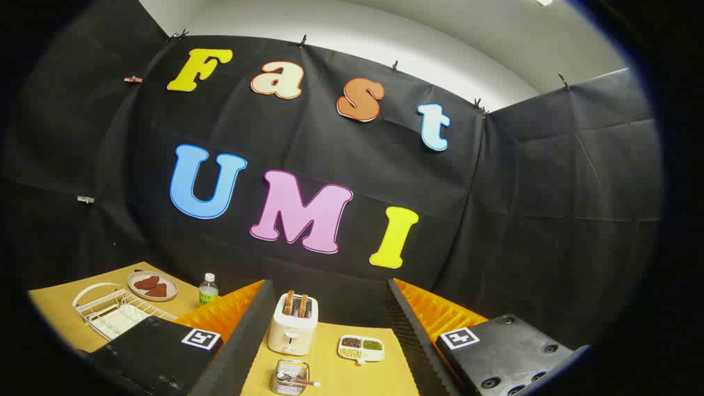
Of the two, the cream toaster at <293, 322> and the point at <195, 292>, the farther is the point at <195, 292>.
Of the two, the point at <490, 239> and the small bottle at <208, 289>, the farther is the point at <490, 239>.
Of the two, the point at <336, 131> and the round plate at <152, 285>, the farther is the point at <336, 131>.
